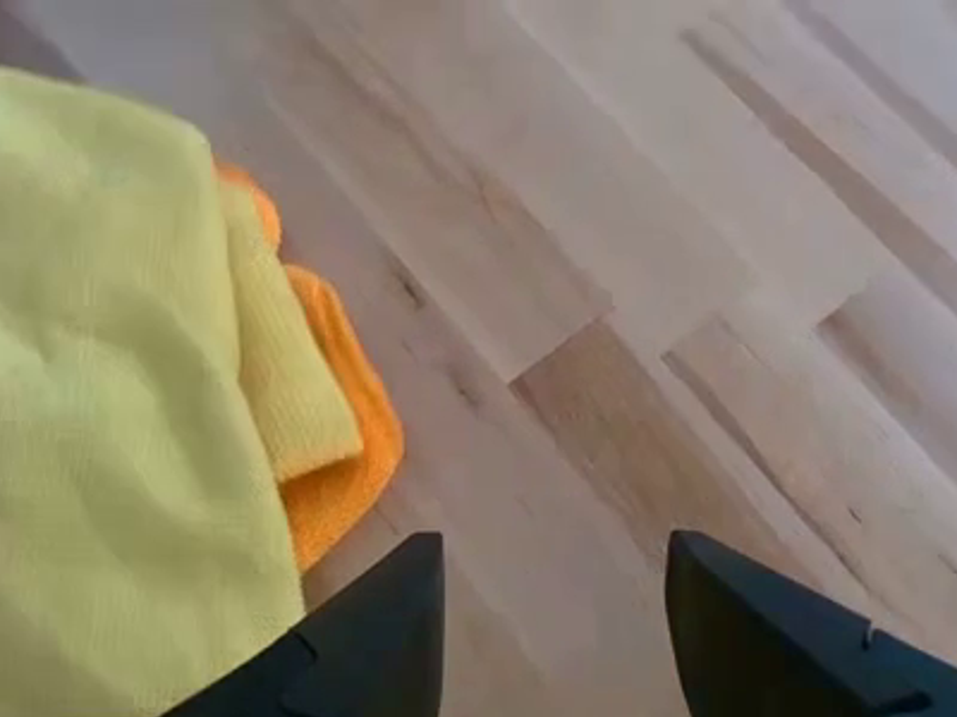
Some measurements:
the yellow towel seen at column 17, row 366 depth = 6.5 inches
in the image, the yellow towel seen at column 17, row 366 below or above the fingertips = above
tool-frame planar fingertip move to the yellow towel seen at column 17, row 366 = left 4.5 inches, up 0.4 inches
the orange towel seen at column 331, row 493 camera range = 7.9 inches
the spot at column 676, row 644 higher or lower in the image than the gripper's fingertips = lower
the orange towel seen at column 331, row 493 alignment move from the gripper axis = left 2.1 inches, down 1.1 inches
